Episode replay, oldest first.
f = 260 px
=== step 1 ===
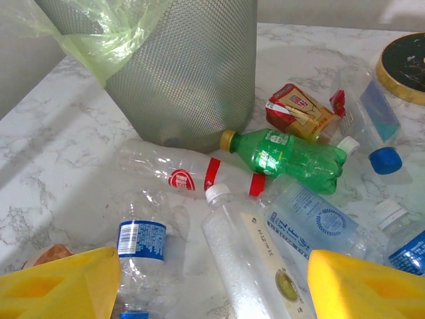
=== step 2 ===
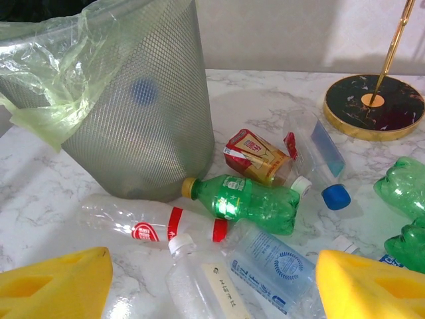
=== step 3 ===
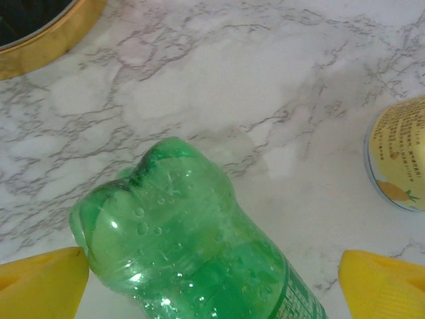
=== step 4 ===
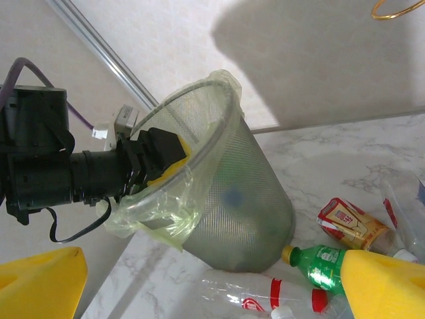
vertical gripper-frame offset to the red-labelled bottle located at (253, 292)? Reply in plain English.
Shift 11.0 in down to line up.
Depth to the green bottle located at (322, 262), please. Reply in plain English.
It's roughly 14.3 in from the lens.
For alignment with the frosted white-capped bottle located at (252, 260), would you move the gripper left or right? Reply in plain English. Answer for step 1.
right
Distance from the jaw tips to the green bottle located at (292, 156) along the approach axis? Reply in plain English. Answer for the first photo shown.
Something like 8.6 in.
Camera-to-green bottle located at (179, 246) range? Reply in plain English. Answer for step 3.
About 3.7 in from the camera.
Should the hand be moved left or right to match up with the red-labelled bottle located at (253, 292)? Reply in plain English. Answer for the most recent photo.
Going by the photo, right.
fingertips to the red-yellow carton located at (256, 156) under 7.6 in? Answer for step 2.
No.
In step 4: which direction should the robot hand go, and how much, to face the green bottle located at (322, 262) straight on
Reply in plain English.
5.9 in right and 8.2 in down, roughly.
